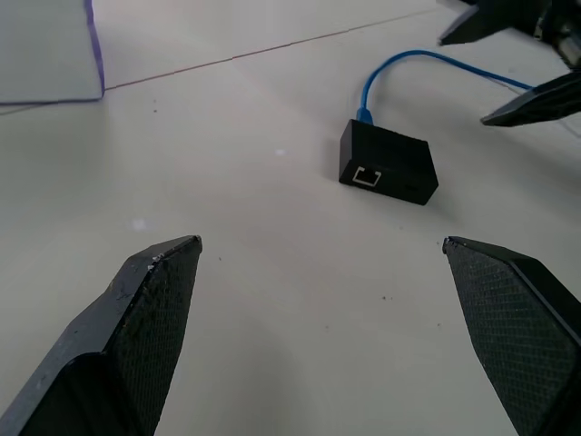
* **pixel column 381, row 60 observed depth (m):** 0.338
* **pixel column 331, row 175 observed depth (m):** 0.213
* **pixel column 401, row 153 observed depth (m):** 0.214
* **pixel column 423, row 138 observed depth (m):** 0.262
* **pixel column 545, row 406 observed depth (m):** 0.061
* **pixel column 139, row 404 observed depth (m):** 0.064
